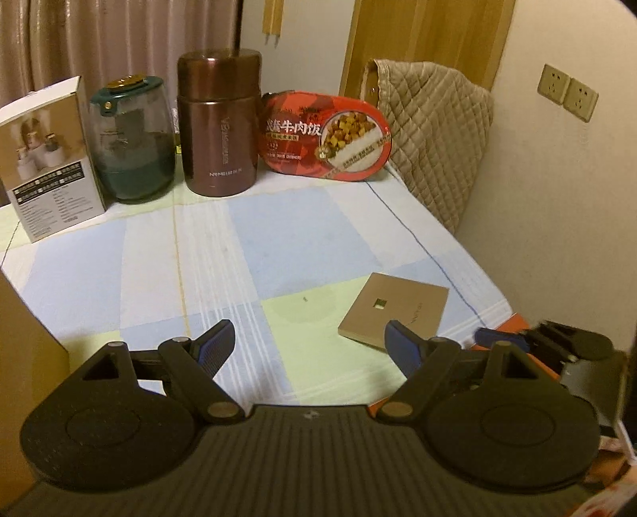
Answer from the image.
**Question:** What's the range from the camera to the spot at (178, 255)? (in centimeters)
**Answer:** 31.2

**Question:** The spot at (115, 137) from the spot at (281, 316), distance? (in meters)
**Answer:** 0.294

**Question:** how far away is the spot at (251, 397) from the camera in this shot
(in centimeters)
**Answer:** 21.8

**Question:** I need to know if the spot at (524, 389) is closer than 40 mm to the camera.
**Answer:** No

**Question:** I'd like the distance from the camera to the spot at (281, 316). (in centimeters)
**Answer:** 27.8

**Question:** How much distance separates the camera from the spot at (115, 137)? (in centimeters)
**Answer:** 28.8

